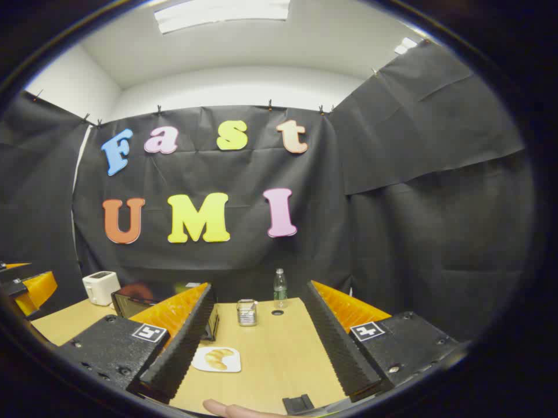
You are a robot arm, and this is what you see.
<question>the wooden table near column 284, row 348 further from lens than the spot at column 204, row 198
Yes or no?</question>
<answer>No</answer>
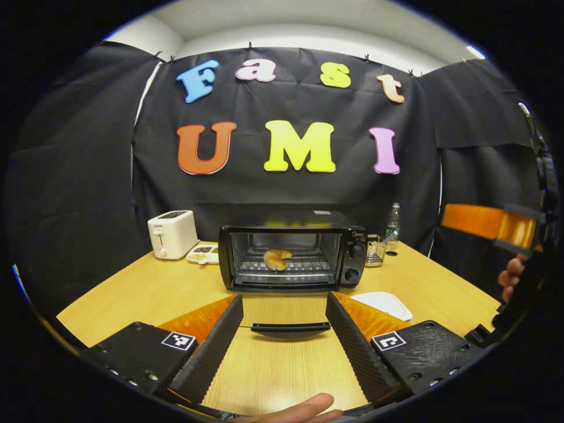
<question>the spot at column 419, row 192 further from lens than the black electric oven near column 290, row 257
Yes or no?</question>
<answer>Yes</answer>
